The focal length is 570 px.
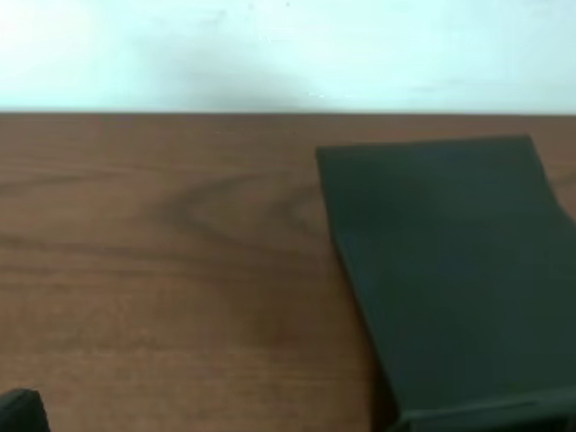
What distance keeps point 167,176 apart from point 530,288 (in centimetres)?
28.8

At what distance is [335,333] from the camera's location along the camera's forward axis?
0.404 metres

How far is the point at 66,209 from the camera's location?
1.441 ft

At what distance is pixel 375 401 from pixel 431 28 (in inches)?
12.01

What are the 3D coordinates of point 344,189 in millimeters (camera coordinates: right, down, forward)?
(47, -21, 464)

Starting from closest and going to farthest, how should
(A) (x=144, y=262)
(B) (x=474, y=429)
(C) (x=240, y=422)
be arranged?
(B) (x=474, y=429)
(C) (x=240, y=422)
(A) (x=144, y=262)

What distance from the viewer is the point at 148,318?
39.9cm

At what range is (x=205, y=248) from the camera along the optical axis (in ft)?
1.412

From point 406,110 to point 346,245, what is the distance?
187 millimetres

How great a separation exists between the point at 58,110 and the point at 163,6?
0.152 meters

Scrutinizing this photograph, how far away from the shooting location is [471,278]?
1.288 feet

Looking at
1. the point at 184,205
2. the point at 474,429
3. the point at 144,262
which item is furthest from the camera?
the point at 184,205

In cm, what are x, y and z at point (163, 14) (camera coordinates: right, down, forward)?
(-9.9, -16.0, 45.2)

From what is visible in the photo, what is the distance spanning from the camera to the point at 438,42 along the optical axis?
1.588ft

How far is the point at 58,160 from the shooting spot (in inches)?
18.18

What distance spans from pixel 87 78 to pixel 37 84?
45 mm

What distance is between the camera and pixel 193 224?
0.440 meters

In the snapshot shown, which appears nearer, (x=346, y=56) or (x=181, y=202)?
(x=181, y=202)

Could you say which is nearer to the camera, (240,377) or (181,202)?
(240,377)

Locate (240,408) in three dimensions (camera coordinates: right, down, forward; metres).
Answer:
(-0.031, 0.128, 0.372)

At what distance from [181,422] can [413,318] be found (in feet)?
0.541

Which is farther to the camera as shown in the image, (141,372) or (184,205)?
(184,205)

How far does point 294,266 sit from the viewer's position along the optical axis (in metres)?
0.429
